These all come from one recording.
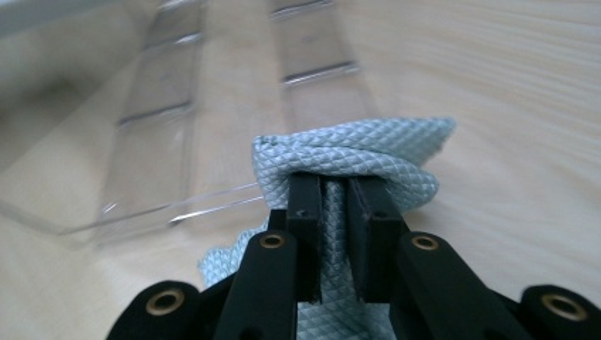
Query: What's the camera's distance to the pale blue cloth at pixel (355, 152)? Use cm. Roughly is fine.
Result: roughly 9 cm
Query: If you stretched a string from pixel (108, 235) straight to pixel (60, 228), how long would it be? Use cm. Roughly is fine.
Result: roughly 3 cm
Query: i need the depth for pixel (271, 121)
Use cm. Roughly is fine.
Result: roughly 17 cm
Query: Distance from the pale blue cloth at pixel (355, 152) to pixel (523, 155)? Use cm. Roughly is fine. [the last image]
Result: roughly 9 cm
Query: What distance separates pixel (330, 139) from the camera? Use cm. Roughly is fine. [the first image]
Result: roughly 9 cm
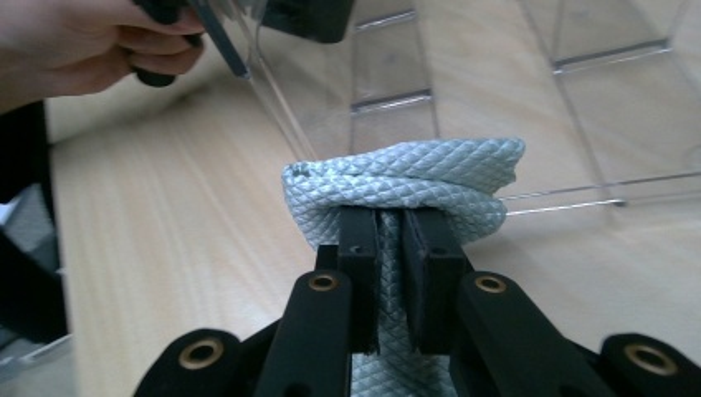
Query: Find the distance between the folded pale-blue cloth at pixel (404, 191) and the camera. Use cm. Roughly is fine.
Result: roughly 9 cm
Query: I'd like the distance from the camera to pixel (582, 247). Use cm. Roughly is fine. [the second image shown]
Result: roughly 12 cm
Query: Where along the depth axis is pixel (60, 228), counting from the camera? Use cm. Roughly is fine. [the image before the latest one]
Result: roughly 15 cm
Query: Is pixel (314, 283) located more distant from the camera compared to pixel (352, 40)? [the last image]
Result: no
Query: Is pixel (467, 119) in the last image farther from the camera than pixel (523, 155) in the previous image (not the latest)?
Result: yes
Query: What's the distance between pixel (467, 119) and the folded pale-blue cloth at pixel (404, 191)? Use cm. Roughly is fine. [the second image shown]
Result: roughly 10 cm
